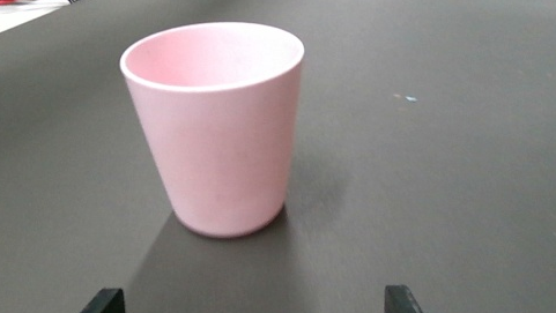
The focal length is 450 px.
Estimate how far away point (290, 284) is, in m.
0.185
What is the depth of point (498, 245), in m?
0.202
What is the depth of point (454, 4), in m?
0.540
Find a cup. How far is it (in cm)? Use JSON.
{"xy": [215, 126], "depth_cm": 16.7}
